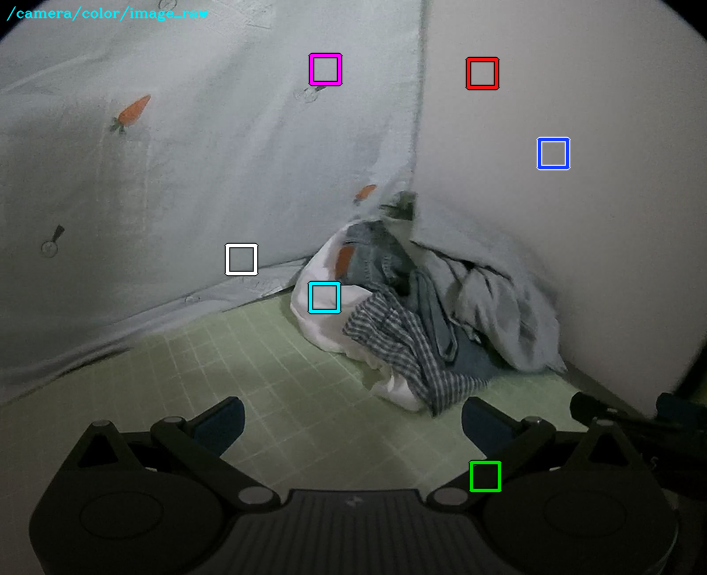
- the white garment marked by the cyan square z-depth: 0.509 m
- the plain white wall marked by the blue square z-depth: 0.408 m
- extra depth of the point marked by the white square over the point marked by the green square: 0.502 m
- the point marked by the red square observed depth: 0.441 m
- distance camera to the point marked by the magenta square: 0.446 m
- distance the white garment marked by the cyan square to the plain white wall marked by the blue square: 0.445 m
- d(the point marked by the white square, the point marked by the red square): 0.562 m
